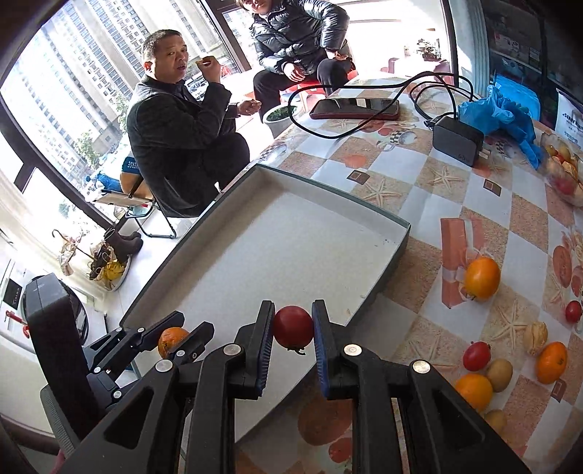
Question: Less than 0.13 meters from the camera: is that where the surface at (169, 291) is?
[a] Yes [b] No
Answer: [b]

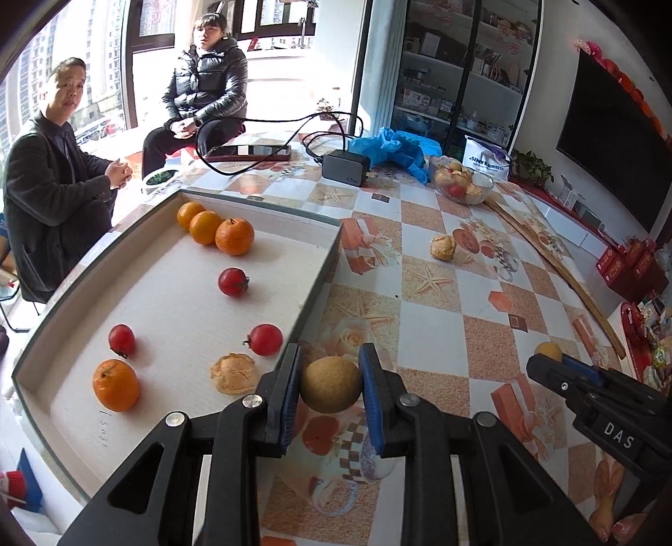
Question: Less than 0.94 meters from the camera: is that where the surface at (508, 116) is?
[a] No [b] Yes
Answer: [a]

